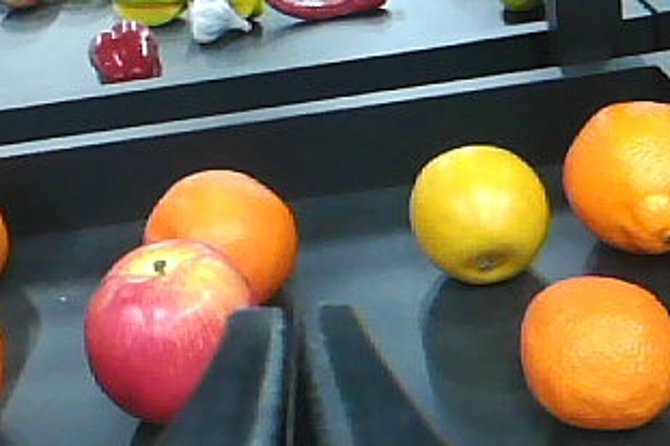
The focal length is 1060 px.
nearer to lens (the red apple at pixel (162, 304) / the lemon at pixel (477, 201)) - The red apple
d(the lemon at pixel (477, 201), the red apple at pixel (162, 304)) - 203 mm
grip width for the lemon at pixel (477, 201) - 85 mm
